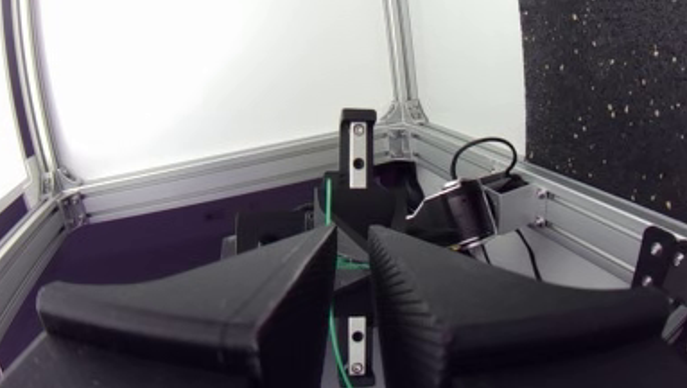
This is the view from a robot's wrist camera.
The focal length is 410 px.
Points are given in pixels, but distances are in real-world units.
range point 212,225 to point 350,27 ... 243.4 centimetres
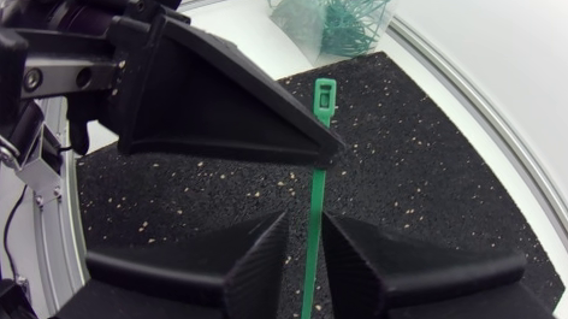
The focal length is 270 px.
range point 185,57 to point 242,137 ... 3.6 centimetres
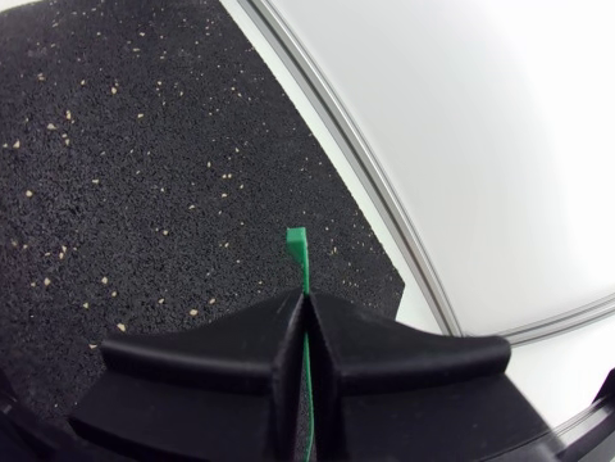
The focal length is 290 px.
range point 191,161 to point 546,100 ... 53.7 centimetres
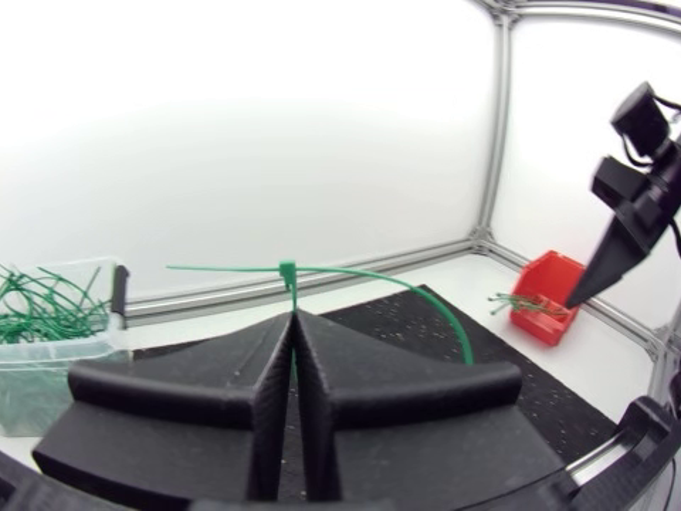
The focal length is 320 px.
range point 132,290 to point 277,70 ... 48.0 centimetres
